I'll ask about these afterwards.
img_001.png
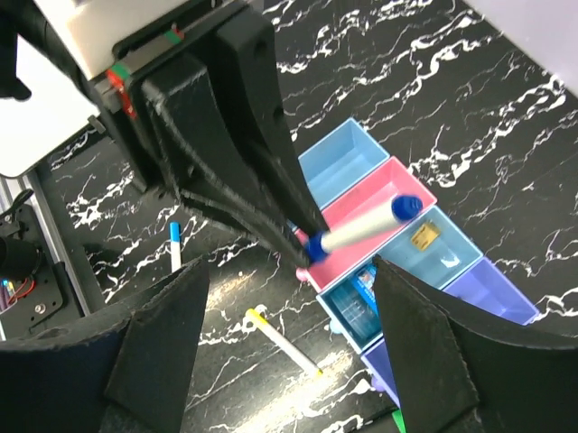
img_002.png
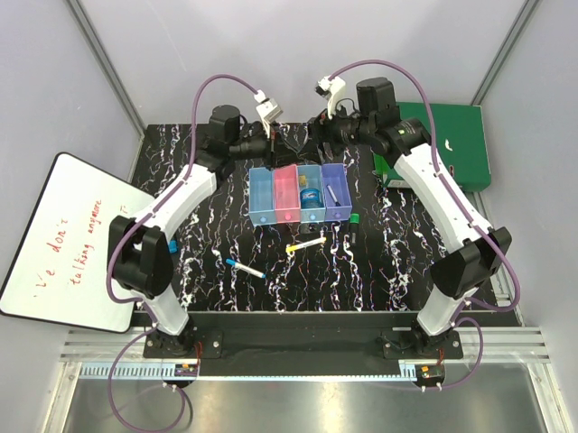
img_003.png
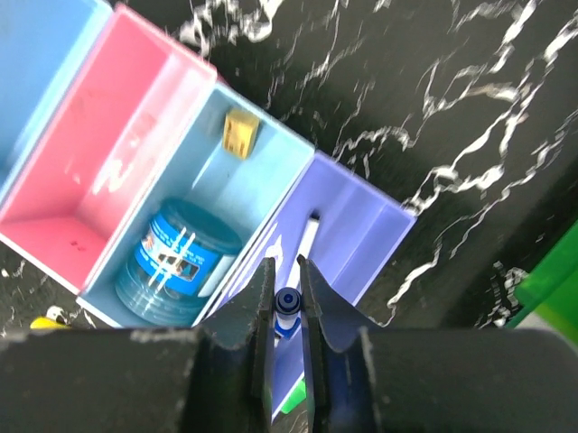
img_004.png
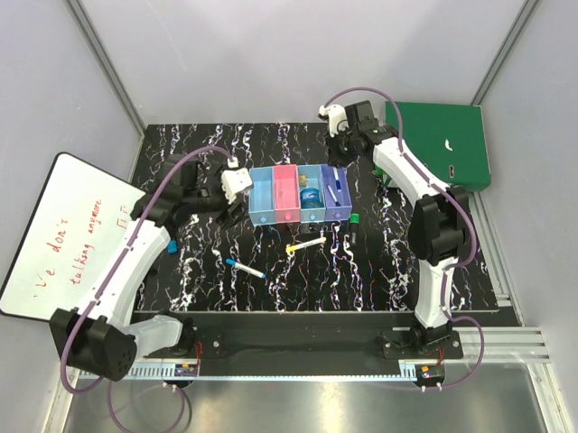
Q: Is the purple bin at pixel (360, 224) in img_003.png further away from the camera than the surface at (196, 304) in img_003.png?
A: yes
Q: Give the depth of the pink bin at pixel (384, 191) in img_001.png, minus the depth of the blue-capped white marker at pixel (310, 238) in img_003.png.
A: 197 millimetres
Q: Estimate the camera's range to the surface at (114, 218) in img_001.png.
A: 554 millimetres
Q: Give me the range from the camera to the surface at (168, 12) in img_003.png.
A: 279 millimetres
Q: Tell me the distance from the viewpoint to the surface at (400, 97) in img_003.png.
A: 275 millimetres
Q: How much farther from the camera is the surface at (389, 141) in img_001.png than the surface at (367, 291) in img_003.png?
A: 207 millimetres
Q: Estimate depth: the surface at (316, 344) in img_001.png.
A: 447 millimetres
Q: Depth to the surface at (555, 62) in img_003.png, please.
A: 265 millimetres
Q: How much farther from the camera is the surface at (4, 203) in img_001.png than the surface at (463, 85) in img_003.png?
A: 331 millimetres
